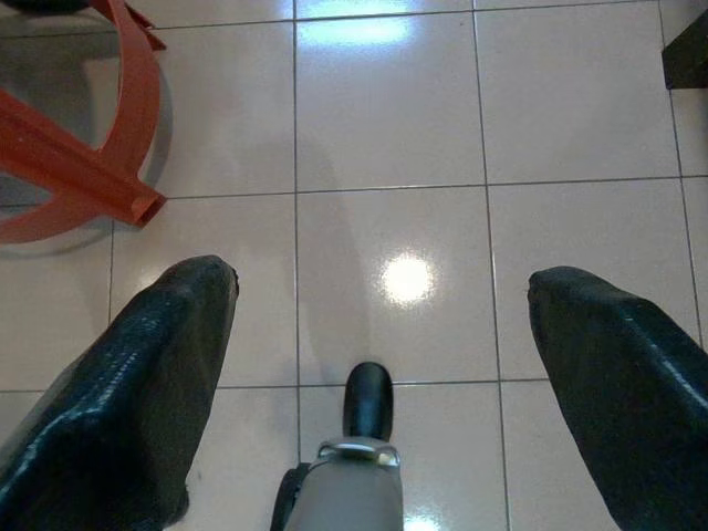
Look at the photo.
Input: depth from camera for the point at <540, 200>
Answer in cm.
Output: 65.8 centimetres
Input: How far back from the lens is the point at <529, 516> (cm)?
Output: 60.2 centimetres
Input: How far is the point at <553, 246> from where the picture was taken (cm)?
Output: 64.8 centimetres
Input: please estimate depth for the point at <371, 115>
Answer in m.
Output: 0.692 metres
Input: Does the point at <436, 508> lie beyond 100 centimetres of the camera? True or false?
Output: false
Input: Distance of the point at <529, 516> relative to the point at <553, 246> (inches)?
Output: 14.6 inches
